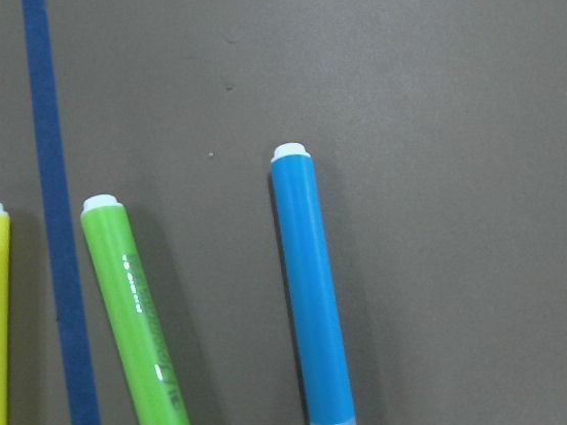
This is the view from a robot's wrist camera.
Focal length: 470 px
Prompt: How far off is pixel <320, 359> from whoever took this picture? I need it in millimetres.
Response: 154 mm.

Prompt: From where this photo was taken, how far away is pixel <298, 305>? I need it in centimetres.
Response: 16.0 cm.

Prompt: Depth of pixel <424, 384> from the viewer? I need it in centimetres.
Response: 16.9 cm.

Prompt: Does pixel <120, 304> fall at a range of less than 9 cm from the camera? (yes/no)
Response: No.

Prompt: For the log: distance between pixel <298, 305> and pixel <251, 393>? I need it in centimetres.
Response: 3.8 cm.

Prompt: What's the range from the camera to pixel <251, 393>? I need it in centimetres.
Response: 16.9 cm.

